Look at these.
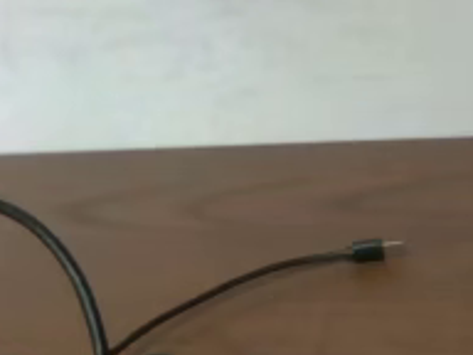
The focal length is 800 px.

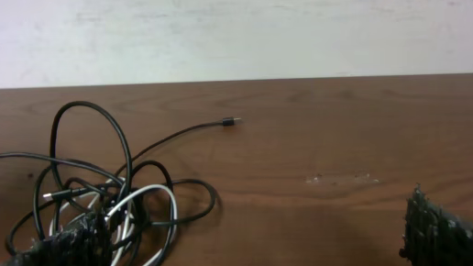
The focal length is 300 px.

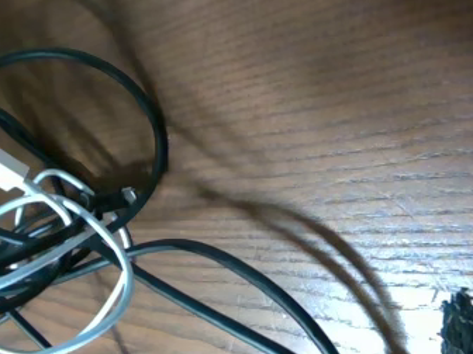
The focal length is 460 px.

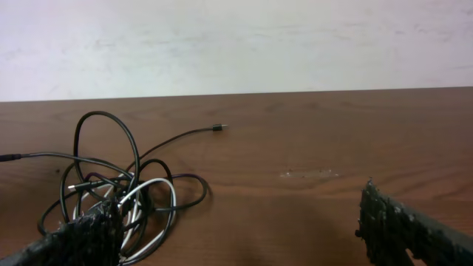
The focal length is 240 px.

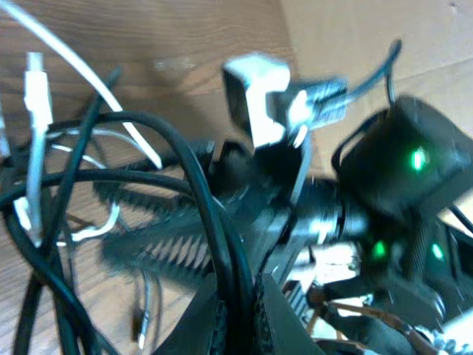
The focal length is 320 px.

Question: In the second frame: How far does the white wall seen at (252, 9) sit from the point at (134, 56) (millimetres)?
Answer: 260

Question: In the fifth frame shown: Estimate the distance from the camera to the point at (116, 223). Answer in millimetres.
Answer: 336

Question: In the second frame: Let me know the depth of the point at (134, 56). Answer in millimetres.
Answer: 619

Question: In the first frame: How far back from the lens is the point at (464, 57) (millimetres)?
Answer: 568

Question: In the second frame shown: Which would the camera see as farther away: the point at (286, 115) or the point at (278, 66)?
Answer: point at (278, 66)

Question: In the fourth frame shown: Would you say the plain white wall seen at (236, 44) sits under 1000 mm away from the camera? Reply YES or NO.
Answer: YES

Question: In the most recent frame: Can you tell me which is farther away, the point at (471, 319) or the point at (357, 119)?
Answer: point at (357, 119)

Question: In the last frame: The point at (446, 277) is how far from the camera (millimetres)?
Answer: 215

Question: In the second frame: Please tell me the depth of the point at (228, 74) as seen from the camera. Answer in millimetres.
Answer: 612

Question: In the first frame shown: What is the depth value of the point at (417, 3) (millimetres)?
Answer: 564

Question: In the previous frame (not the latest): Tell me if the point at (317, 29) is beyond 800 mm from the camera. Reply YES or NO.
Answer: NO

